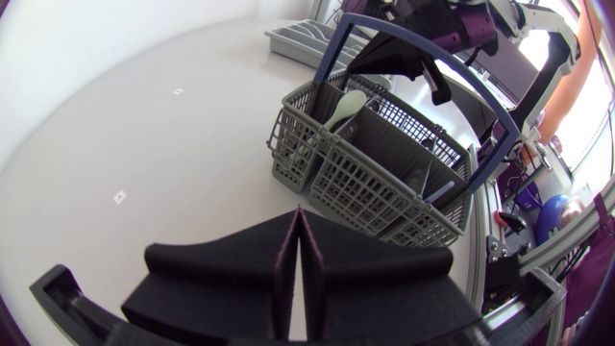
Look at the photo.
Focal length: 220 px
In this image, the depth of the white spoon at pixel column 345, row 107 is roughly 23.4 cm.
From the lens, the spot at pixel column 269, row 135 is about 33.7 cm away.
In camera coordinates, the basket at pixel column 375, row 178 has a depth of 18.4 cm.
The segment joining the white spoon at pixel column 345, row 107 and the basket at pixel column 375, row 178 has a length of 9.1 cm.
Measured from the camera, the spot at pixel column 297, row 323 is 17.5 cm away.
